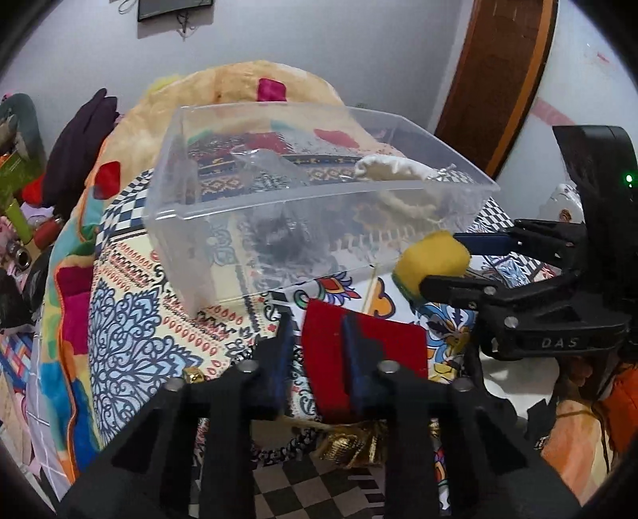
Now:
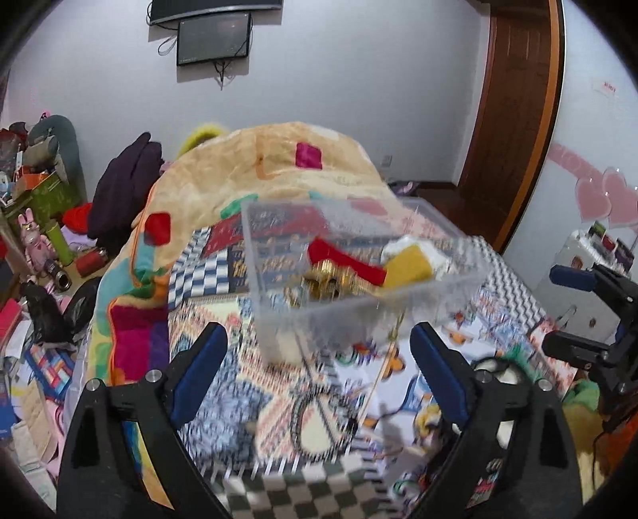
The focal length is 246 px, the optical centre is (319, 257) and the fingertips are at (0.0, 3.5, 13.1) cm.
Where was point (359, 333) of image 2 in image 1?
[327, 264]
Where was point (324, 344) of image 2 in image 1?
[278, 280]
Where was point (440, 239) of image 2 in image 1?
[425, 158]
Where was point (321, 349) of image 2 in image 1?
[274, 287]
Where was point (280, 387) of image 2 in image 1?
[213, 343]
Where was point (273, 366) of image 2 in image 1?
[204, 313]
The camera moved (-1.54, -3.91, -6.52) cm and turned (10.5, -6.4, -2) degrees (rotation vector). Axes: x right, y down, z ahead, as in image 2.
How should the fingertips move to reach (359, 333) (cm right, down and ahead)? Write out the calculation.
Match in image 1: (327, 264)
Lens distortion: too large to triangulate
Estimated depth: about 20.7 cm
Right of the camera: about 3.6 cm
Down from the camera: about 6.6 cm
From the fingertips = (right, down, depth) - fingertips = (3.6, 6.6, 20.7) - (0.0, 3.5, 13.1) = (3.6, 3.1, 7.6) cm
Between the fingers? no
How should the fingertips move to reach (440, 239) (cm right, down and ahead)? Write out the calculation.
Match in image 1: (425, 158)
Lens distortion: too large to triangulate
Estimated depth: about 31.0 cm
Right of the camera: about 16.7 cm
Down from the camera: about -2.5 cm
From the fingertips = (right, down, depth) - fingertips = (16.7, -2.5, 31.0) - (0.0, 3.5, 13.1) = (16.7, -6.0, 17.9) cm
Between the fingers? no
